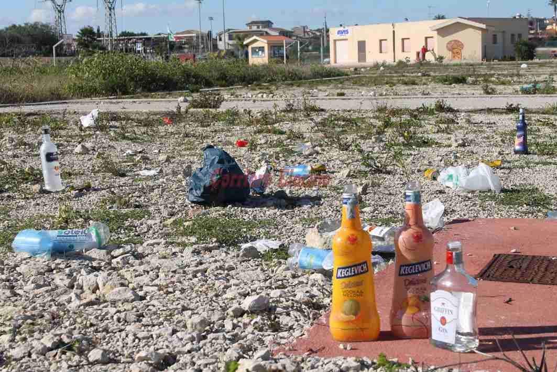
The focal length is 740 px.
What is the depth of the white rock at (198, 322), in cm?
380.9
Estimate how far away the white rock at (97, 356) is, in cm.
350.8
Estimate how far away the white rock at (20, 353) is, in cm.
359.2
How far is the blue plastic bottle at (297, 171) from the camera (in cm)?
812.5
